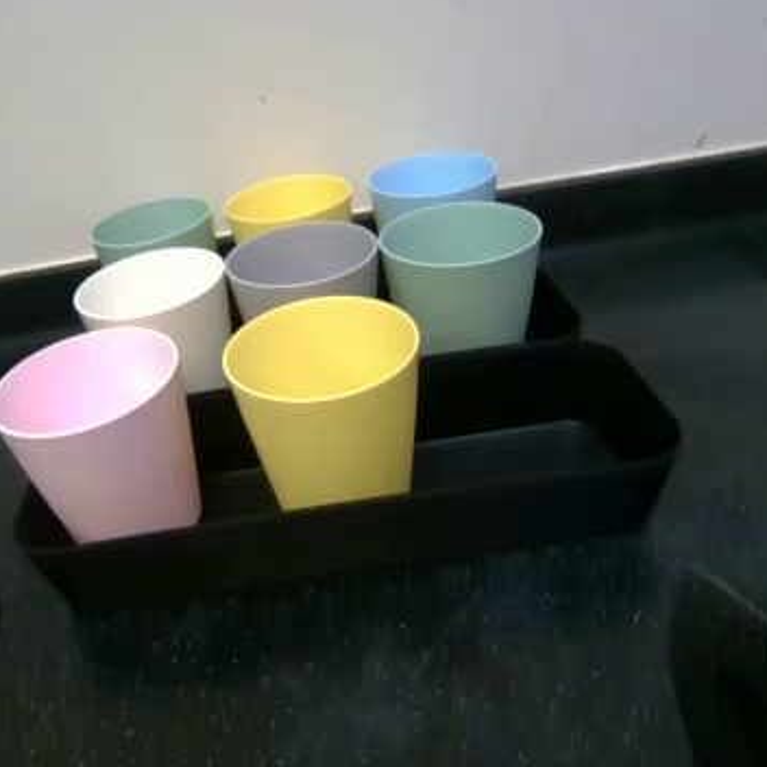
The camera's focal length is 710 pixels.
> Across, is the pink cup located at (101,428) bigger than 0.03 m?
Yep
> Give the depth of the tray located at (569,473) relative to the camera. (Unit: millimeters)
265
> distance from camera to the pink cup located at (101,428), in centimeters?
25.6
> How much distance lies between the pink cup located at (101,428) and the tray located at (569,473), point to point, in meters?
0.174
